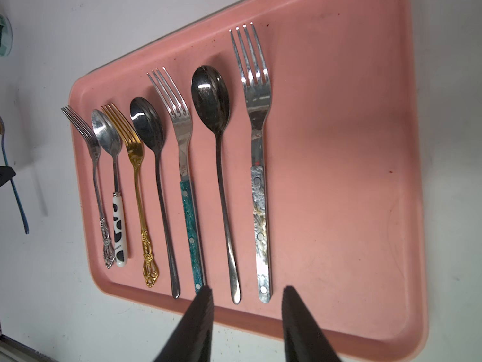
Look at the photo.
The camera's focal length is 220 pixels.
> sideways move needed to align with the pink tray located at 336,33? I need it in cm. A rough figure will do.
7 centimeters to the right
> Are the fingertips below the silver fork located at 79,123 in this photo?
yes
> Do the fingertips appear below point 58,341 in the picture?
no
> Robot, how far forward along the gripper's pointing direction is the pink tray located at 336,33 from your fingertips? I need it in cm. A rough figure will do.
13 centimeters
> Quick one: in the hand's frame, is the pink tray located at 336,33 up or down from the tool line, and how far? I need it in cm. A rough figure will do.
10 centimeters up
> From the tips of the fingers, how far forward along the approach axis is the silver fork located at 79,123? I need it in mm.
216 millimeters
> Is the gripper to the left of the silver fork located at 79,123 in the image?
no
